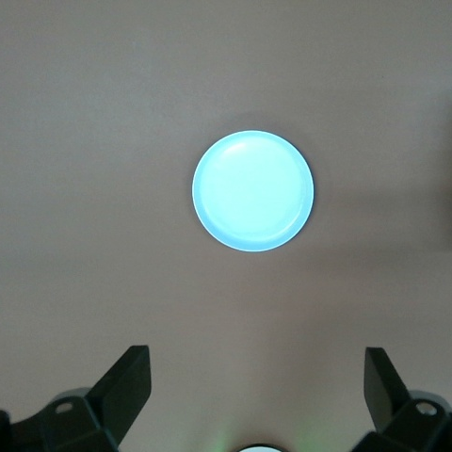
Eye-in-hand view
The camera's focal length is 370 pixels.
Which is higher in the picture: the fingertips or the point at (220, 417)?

The fingertips are higher in the picture.

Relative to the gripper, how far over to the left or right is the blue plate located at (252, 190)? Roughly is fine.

The lateral shift required before the jaws line up with the blue plate located at (252, 190) is 3 cm left.

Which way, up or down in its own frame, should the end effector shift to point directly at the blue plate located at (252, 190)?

In gripper coordinates, pointing straight at the blue plate located at (252, 190) requires the gripper to move up.

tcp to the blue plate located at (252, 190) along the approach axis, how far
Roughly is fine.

Only counting the approach direction, the blue plate located at (252, 190) is forward of the fingertip plane by 42 cm.

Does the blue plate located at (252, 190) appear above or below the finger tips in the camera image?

The blue plate located at (252, 190) appears above the finger tips in the camera image.

